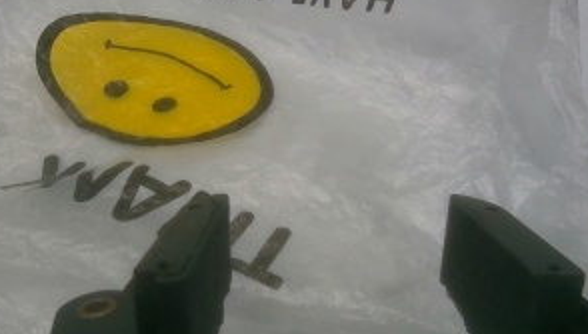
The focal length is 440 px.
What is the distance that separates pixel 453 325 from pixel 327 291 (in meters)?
0.05

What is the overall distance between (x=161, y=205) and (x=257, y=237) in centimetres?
4.4

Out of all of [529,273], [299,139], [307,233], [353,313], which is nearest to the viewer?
[529,273]

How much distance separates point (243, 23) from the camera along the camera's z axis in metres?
0.27

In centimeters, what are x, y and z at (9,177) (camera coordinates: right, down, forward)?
(-12.5, 0.5, 19.1)

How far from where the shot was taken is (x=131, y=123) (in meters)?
0.21

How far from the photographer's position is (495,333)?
7.7 cm

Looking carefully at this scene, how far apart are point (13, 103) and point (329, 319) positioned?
18.7 centimetres

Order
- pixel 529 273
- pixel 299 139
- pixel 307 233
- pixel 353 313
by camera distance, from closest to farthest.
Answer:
pixel 529 273, pixel 353 313, pixel 307 233, pixel 299 139

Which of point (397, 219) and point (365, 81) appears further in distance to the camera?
point (365, 81)

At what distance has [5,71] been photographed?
9.17 inches

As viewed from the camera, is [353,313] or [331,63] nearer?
[353,313]

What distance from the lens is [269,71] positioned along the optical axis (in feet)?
0.80

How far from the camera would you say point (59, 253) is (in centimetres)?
16.9

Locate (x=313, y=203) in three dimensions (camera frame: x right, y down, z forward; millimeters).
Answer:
(8, 16, 190)

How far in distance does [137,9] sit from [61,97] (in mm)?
82

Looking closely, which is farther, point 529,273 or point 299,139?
point 299,139

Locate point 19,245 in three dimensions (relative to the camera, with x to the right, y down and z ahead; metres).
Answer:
(-0.109, 0.031, 0.170)

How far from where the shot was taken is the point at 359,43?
0.26 m

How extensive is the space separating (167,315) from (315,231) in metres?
0.12

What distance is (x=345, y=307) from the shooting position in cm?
15.8

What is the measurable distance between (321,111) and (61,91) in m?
0.13

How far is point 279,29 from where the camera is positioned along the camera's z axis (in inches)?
10.51
